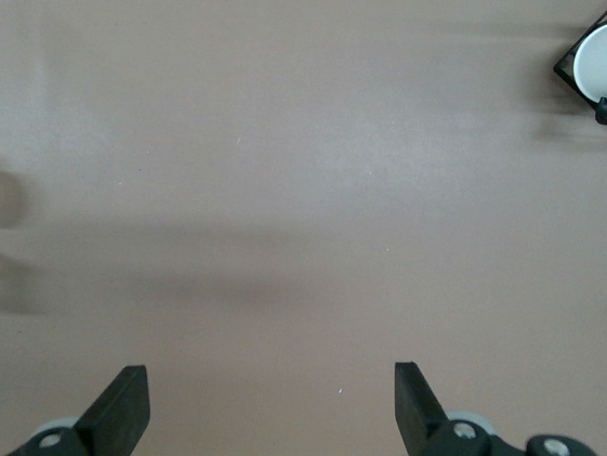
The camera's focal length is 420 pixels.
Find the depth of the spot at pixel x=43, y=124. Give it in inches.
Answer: approximately 23.8 in
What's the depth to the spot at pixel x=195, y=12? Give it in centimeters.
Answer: approximately 57.9 cm
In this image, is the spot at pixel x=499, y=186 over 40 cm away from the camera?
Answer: yes
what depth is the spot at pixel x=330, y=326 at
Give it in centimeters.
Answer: approximately 61.9 cm
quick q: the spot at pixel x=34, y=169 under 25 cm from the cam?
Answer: no
